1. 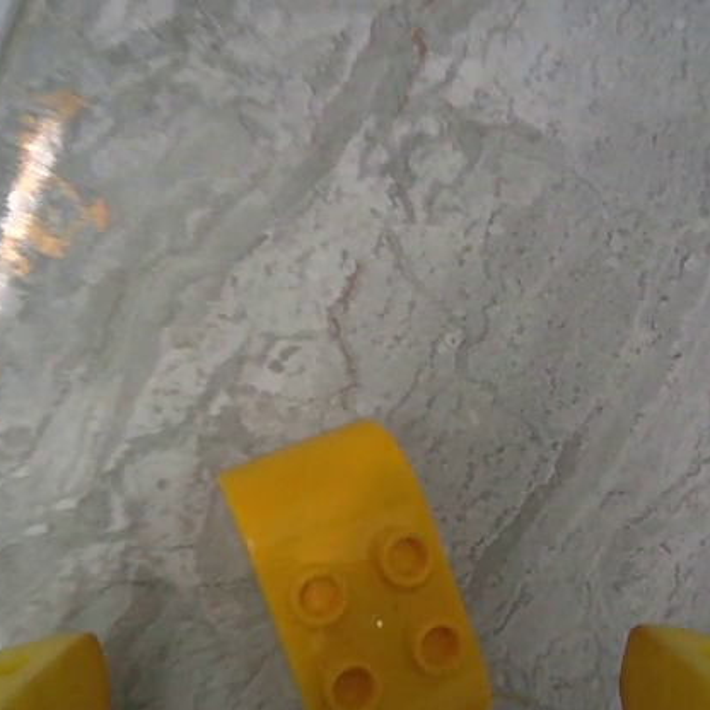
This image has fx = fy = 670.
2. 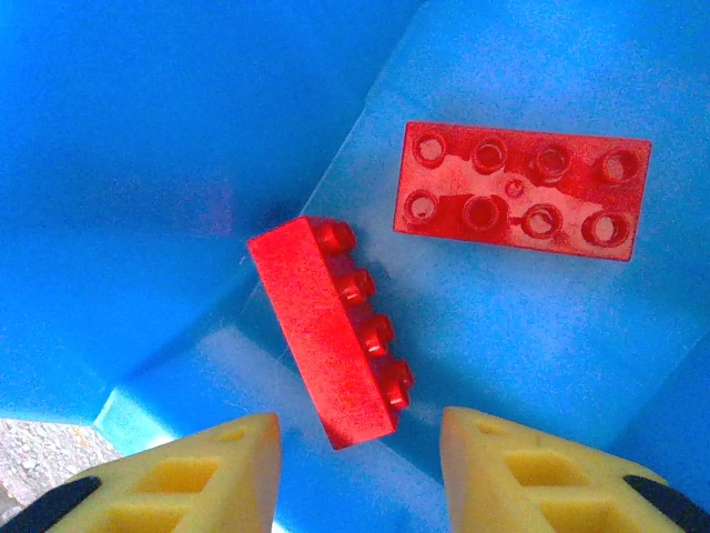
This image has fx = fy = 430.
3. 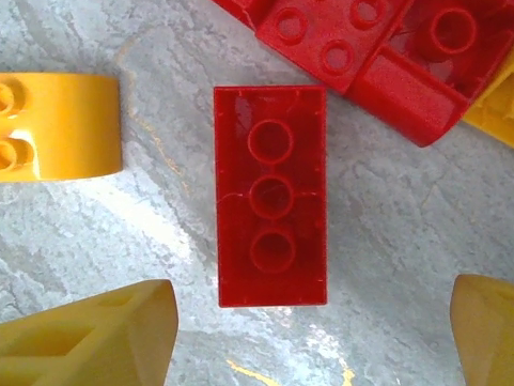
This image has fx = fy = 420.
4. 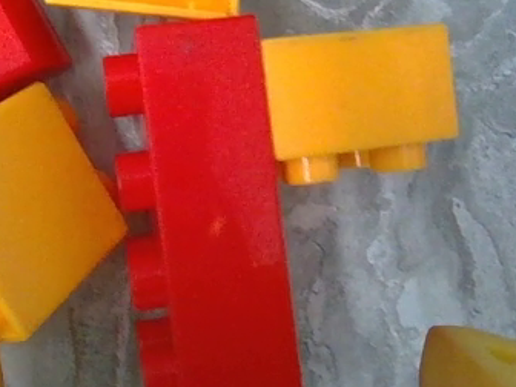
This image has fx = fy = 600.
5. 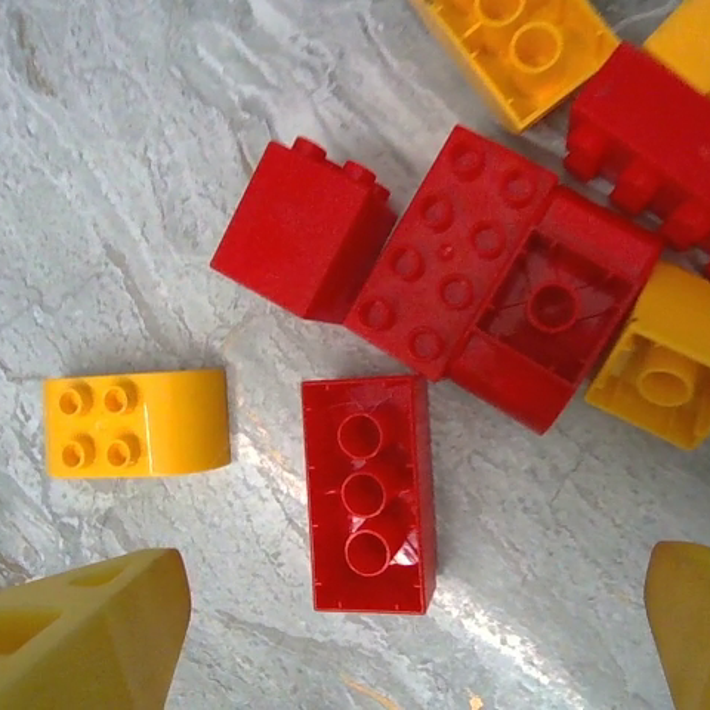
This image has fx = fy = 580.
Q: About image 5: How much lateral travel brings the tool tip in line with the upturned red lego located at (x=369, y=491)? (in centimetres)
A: Left 1.3 centimeters
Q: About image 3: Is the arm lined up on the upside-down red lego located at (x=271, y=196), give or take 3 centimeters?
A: Yes
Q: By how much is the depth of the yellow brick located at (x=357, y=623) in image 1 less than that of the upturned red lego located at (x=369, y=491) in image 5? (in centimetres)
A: 5.1 centimeters
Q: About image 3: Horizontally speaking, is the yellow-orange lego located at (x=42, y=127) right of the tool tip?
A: No
